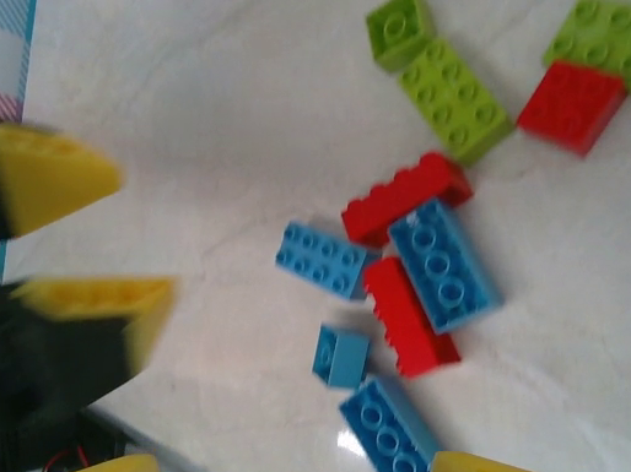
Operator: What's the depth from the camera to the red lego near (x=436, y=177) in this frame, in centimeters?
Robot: 24.0
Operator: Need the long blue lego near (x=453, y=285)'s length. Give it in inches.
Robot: 2.5
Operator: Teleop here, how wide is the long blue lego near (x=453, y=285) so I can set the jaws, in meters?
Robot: 0.034
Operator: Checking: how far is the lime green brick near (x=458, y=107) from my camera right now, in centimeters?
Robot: 24.7
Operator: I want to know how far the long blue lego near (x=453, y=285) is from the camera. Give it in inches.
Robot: 9.6
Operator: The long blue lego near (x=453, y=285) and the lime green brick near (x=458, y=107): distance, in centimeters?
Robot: 9.2
